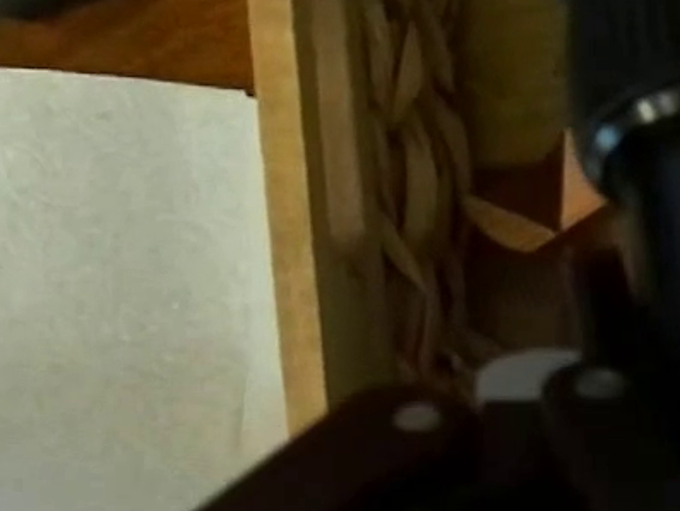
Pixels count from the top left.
Q1. depth of the spot at 362,470
A1. The range from the camera to the spot at 362,470 is 4 inches.

Q2. How far away from the viewer does the spot at 298,472 sit?
A2. The z-distance from the camera to the spot at 298,472 is 4 inches.

Q3. Tell me how far it is between the spot at 55,506 and the spot at 533,210.
A3. The Euclidean distance from the spot at 55,506 to the spot at 533,210 measures 8 inches.

Q4. What is the depth value of the spot at 156,228?
A4. The spot at 156,228 is at a depth of 17 inches.

